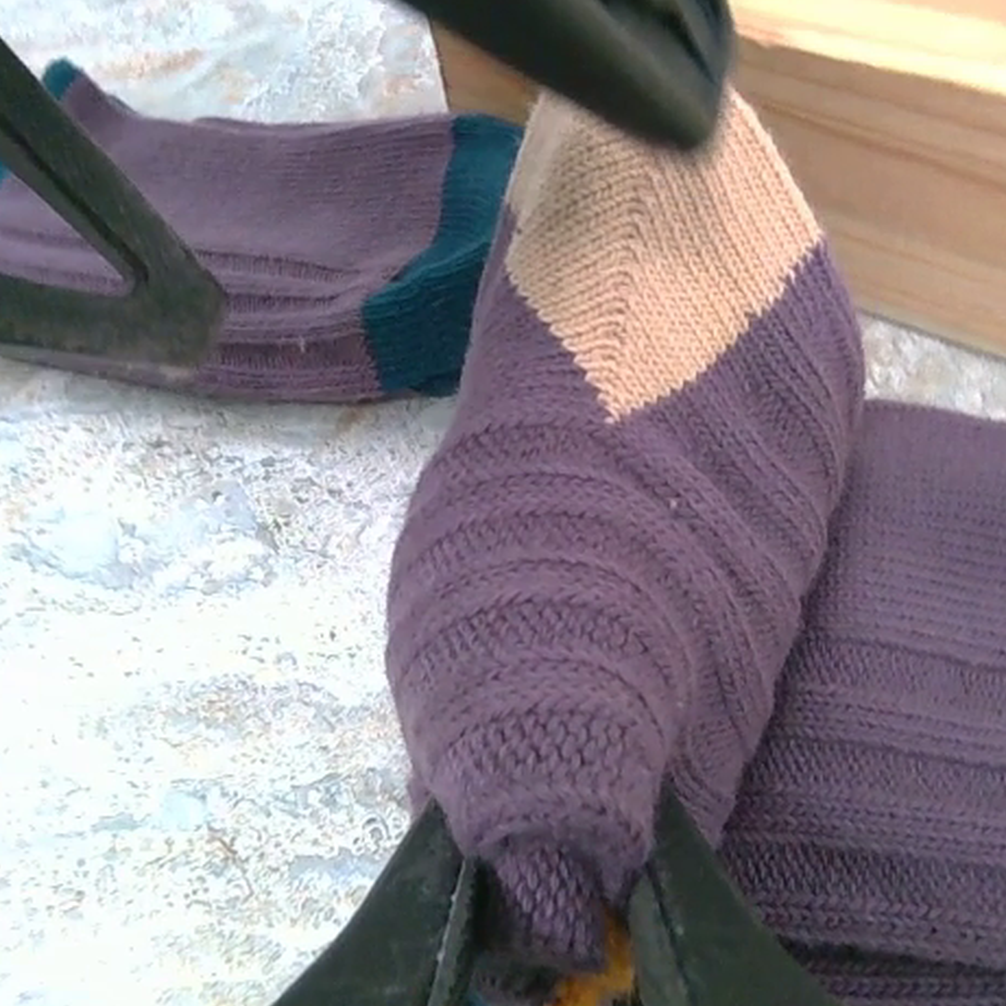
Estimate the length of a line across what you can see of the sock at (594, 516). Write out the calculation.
Physical span ≈ 5.0 cm
Edges: (428, 465), (808, 583)
Span in the image = √((808 − 428)² + (583 − 465)²) = 398 px
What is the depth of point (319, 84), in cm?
24.8
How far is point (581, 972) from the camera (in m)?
0.071
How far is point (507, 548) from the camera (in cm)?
8.7
